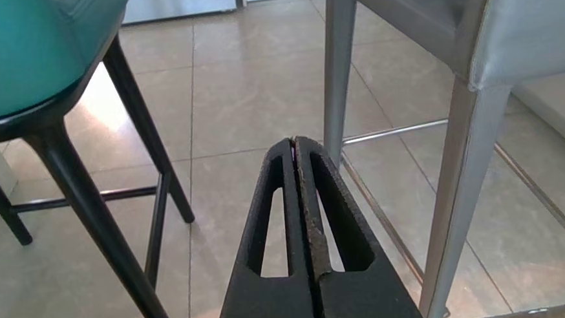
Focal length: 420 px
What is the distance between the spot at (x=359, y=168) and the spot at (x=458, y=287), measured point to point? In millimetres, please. 400
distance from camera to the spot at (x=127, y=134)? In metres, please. 1.319
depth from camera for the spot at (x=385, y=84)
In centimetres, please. 145.5
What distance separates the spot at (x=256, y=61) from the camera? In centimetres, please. 165.5
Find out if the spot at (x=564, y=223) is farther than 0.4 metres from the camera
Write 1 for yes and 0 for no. 1
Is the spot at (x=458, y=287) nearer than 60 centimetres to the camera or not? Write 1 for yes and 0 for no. 0
